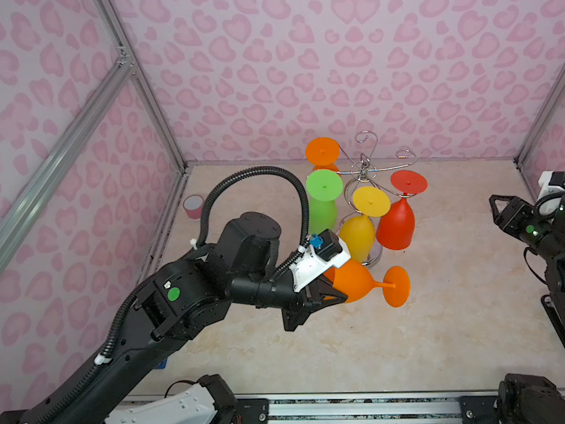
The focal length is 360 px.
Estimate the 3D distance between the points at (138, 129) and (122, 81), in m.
0.180
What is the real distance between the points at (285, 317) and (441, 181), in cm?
82.5
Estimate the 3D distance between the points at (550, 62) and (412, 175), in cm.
59.7
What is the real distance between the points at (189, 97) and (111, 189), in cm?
34.6
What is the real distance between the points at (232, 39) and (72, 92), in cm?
39.2
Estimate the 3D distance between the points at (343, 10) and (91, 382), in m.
0.883
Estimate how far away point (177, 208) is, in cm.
113.4
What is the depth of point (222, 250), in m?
0.441
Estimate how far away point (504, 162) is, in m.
1.239
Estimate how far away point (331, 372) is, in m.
0.809
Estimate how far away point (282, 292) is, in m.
0.493
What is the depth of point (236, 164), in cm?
124.0
